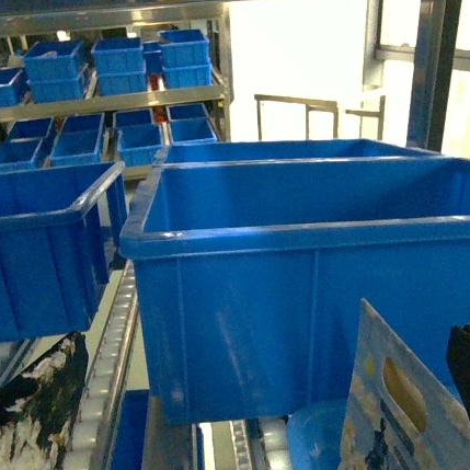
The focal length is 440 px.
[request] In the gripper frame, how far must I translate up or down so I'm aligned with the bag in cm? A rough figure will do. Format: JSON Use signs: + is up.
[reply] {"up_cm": -12}
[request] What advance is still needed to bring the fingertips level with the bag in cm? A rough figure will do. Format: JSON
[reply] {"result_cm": 6}
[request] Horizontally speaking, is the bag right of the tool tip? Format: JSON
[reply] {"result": true}
